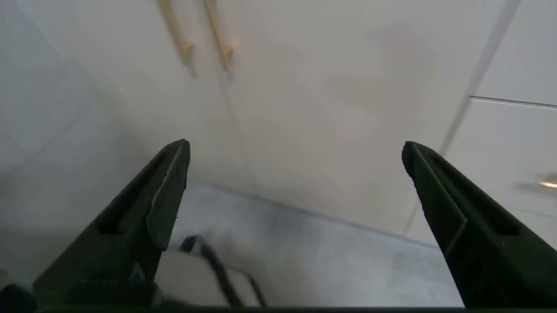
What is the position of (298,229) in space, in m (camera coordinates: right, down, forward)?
(0.066, 0.224, 0.869)

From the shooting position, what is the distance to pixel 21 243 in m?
0.714

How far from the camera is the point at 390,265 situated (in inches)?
30.20

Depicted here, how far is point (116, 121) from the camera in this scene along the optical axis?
86.6 centimetres

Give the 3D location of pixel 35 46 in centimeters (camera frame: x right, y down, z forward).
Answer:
(-55.3, -25.4, 64.5)

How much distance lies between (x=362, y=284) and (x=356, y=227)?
159 mm

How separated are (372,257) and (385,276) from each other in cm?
5.6

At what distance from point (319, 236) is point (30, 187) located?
0.774 meters

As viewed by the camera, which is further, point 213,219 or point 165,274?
point 213,219

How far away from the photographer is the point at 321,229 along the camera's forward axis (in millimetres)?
856

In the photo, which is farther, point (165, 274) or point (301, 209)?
point (301, 209)

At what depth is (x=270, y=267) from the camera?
32.40 inches

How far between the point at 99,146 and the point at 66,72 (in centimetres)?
22.2

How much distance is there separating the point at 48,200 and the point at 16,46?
382 millimetres

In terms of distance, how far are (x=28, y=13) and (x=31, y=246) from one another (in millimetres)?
570

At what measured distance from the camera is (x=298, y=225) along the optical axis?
875mm

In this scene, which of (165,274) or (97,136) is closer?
(165,274)

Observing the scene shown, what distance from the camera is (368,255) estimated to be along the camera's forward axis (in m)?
0.791

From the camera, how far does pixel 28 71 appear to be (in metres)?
0.646

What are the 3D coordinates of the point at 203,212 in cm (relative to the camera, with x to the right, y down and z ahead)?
(-24.7, 18.8, 95.7)

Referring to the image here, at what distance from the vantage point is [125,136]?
90.9 centimetres
